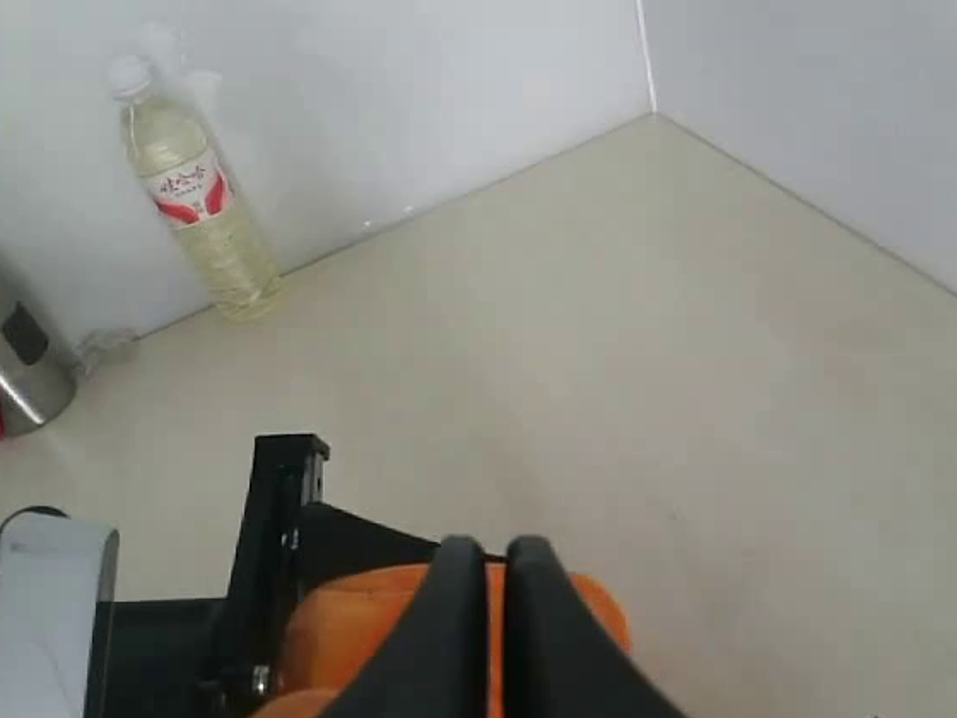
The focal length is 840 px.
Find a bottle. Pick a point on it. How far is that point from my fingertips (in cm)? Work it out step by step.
Where the fingertips would meet: pixel (488, 598), depth ≈ 12.0 cm
Bottle: pixel (171, 153), depth ≈ 65.3 cm
Ahead = object depth - fingertip depth = 65.3 - 12.0 = 53.3 cm
Right of the fingertips ≈ -24.7 cm
Down from the fingertips ≈ -20.2 cm
Total distance = √(ahead² + right² + down²) = √(53.3² + (-24.7)² + (-20.2)²) = 62.1 cm
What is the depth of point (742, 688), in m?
0.383
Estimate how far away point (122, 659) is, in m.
0.231
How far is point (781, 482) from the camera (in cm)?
45.8
